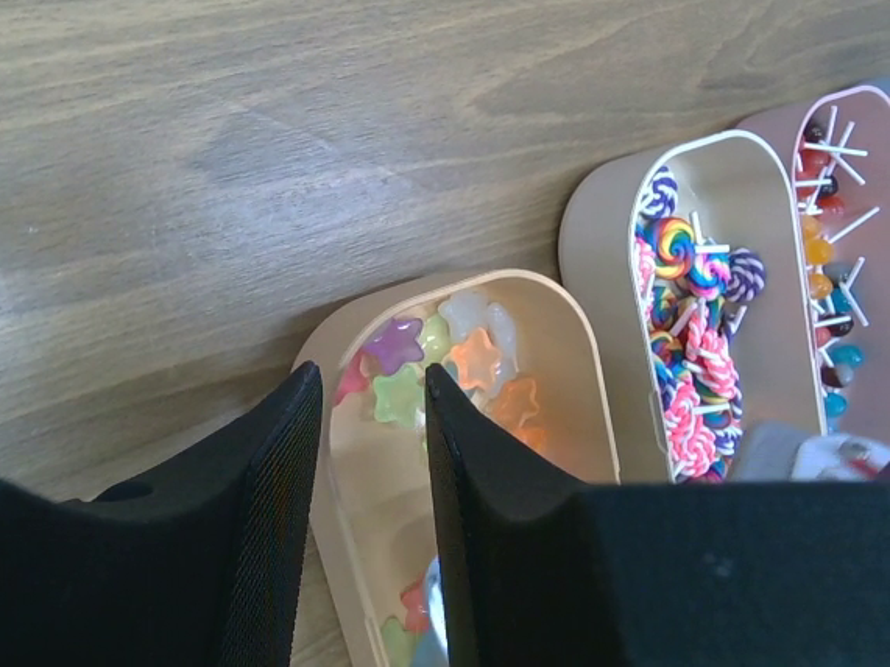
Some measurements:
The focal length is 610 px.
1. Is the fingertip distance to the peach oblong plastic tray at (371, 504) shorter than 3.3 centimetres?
No.
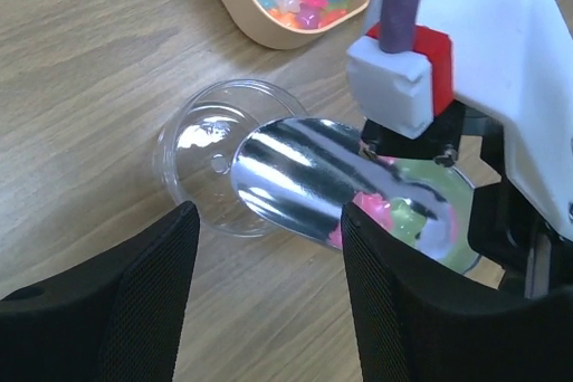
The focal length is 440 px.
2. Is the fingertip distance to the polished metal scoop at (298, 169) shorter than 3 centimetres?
No.
